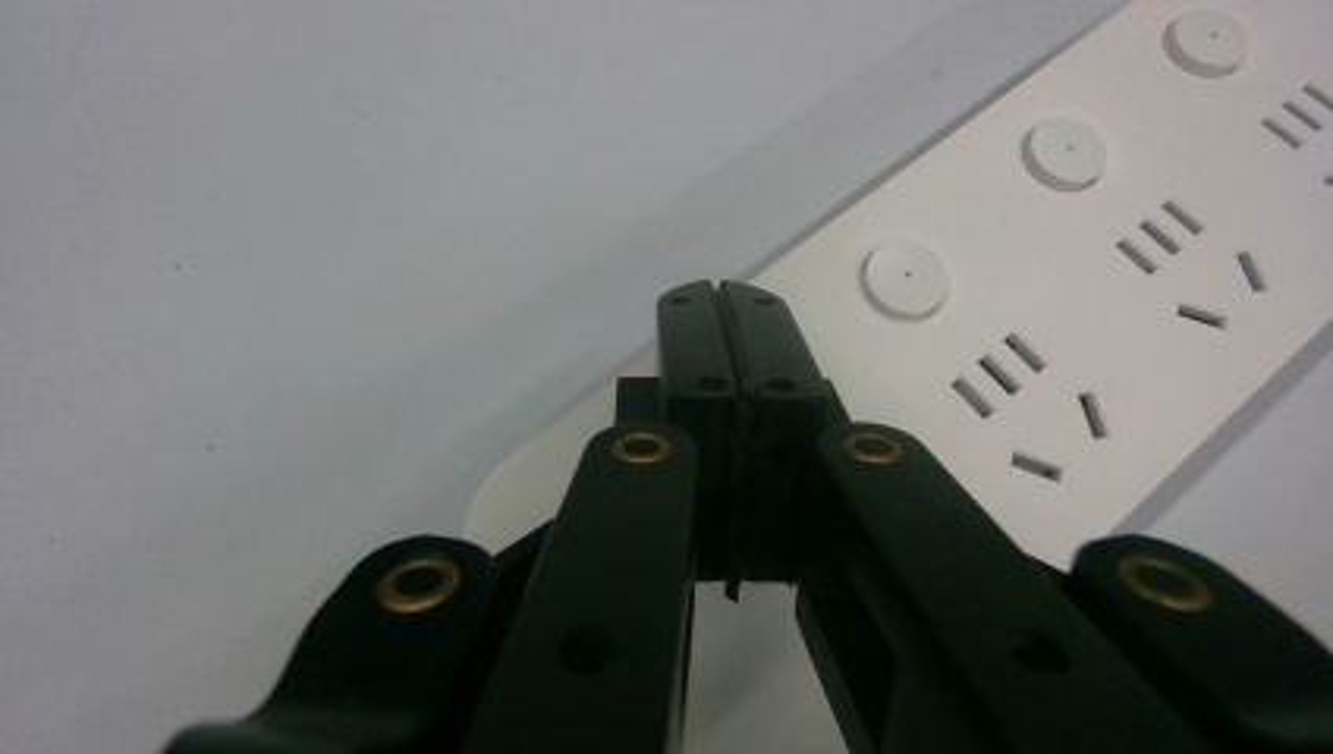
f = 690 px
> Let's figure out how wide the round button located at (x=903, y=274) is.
~1.4 cm
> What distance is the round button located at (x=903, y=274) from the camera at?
~11.7 cm
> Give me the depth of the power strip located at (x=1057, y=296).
~11.8 cm
